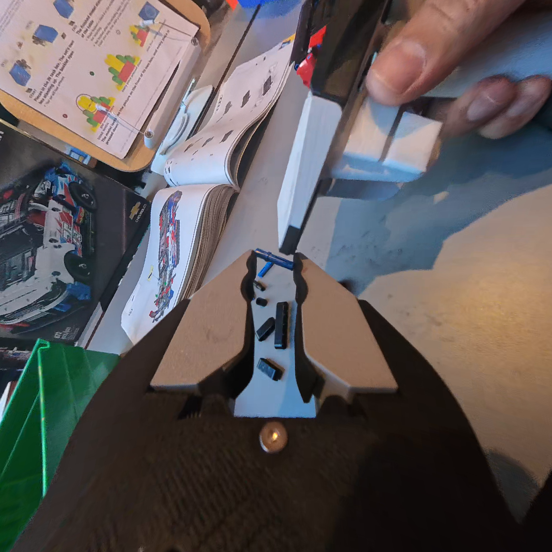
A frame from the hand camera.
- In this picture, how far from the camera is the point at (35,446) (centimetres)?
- 33.6 centimeters
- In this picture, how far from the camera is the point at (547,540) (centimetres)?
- 8.9 centimeters
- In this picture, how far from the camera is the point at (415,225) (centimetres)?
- 15.6 centimeters
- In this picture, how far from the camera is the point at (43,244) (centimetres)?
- 44.9 centimeters
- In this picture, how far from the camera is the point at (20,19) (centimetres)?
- 36.4 centimeters
